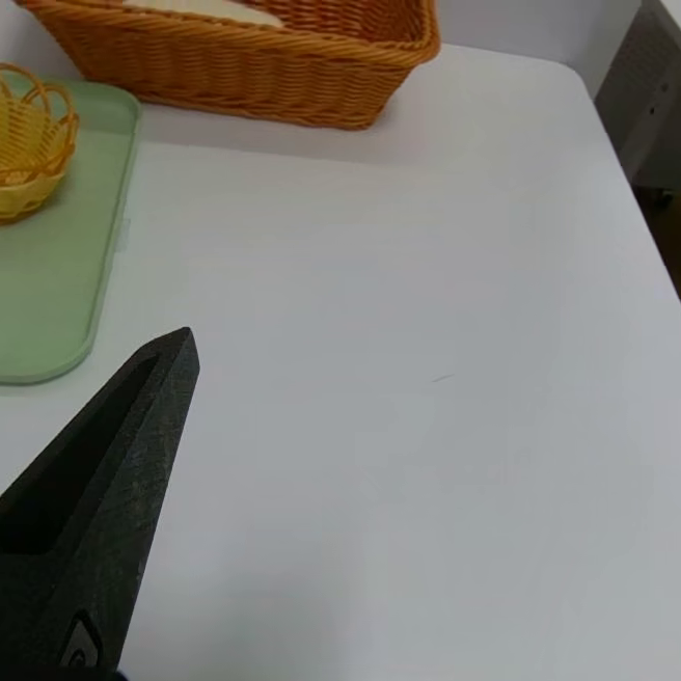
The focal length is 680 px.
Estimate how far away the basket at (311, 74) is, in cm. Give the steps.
Actual span: about 24.3 cm
Opposite edges: (76, 64), (417, 64)
Apparent span = 417 - 76 = 341 px
Distance = focal length * actual span / apparent span = 680 * 24.3 / 341 = 48.5 cm
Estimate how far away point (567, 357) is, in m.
0.447
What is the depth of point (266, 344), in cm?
40.4
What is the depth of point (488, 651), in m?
0.325
